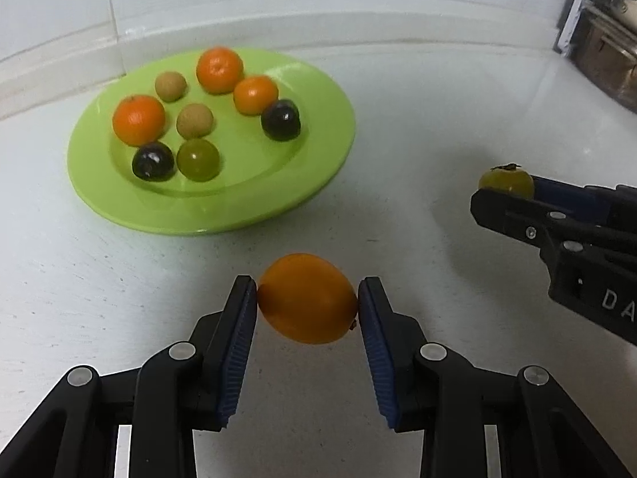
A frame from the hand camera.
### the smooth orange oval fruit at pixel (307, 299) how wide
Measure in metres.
Approx. 0.036 m.

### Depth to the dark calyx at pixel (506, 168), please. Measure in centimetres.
Approx. 15.8 cm.

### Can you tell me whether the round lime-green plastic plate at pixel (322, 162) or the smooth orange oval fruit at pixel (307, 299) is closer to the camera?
The smooth orange oval fruit.

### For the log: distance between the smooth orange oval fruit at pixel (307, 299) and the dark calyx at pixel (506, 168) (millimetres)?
Approx. 120 mm.

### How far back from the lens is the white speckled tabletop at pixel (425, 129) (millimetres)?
Approx. 289 mm.

